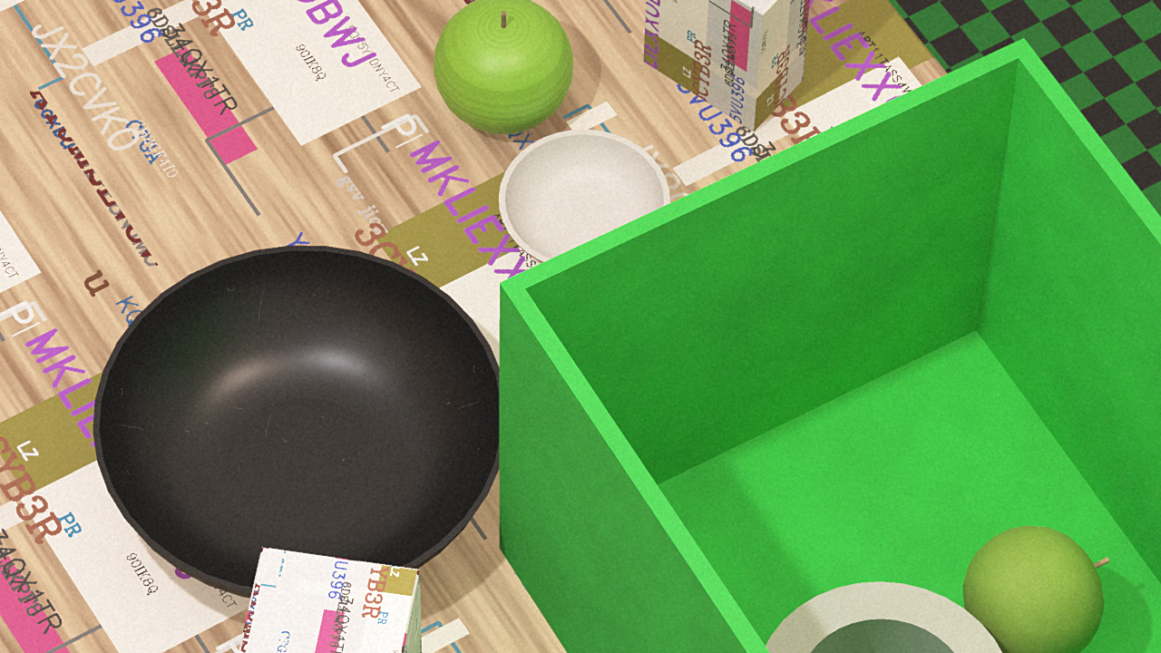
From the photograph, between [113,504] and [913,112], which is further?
[113,504]

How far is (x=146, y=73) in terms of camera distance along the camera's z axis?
232.6 centimetres

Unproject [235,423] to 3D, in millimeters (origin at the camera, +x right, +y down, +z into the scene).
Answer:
(-160, 45, 2213)

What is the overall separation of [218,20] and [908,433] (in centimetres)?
40.5

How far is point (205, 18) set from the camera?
7.691 feet

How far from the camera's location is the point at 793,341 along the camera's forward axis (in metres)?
2.161

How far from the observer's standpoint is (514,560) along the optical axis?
2.168 m

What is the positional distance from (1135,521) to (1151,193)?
109.8 centimetres

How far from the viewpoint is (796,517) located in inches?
86.29

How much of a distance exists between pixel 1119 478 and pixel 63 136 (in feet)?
1.759

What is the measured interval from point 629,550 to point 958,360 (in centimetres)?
30.1

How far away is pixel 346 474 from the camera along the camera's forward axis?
219.9cm

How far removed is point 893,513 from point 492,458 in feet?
0.616

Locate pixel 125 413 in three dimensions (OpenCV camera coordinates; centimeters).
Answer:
(-20.8, 4.0, 218.6)

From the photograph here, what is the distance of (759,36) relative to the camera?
224.7cm

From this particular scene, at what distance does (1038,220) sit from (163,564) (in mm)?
425

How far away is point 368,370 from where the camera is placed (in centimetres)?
222.5

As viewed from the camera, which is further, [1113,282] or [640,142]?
[640,142]

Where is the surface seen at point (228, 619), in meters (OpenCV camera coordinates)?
(-0.159, 0.132, 2.162)

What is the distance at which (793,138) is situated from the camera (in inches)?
90.97
